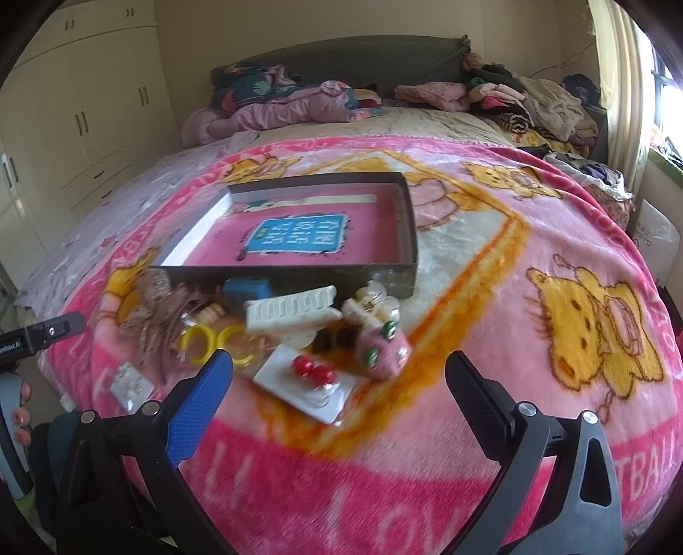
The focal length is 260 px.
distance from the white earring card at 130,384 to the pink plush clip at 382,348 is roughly 23.8 centimeters
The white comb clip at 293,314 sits 19.7 centimeters from the camera.
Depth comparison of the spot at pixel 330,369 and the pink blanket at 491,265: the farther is the pink blanket at 491,265.
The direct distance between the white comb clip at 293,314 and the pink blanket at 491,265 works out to 20.8 centimeters.
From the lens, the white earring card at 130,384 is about 17.9 centimeters away.
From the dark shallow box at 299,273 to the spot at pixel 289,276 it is 1.0 centimeters.
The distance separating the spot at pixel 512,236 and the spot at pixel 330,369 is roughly 28.0 centimeters.
